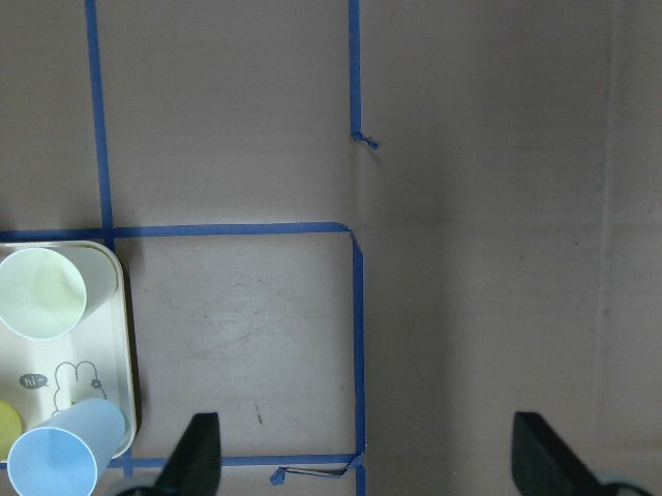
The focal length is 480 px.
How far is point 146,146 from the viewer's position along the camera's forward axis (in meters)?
0.452

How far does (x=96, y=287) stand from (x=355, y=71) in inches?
11.82

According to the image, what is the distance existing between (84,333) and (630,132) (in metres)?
0.562

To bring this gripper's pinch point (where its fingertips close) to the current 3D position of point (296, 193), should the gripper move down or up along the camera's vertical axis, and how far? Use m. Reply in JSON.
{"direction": "up", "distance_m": 0.111}

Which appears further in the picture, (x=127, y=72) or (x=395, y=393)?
(x=395, y=393)

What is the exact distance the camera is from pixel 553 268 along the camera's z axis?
18.42 inches

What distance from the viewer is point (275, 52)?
44.1cm

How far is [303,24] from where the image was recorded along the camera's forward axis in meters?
0.437

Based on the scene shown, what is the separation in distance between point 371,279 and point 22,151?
35.4 cm

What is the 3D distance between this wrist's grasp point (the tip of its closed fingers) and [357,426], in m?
0.350

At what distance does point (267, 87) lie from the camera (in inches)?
17.50

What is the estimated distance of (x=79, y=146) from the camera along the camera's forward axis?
0.451 metres

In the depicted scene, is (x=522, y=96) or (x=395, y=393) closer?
(x=522, y=96)

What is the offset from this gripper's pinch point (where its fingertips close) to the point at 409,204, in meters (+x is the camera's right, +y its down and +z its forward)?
(0.060, -0.102, 0.299)

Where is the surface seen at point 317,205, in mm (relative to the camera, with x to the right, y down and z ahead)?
(-16, -43, 459)

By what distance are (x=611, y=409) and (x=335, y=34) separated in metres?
0.460

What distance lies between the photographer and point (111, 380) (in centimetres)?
48.1

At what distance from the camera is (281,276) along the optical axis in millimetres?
468

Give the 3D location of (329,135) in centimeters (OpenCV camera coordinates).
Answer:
(-0.4, -10.7, 45.0)

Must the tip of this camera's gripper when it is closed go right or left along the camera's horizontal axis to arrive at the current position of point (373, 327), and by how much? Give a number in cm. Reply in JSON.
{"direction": "right", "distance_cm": 2.8}

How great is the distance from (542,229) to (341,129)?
0.216 meters

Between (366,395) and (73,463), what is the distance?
0.290 metres

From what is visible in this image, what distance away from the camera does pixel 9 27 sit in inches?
17.19

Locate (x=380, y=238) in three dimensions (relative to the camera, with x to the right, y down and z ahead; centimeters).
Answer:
(4.5, -1.2, 46.3)
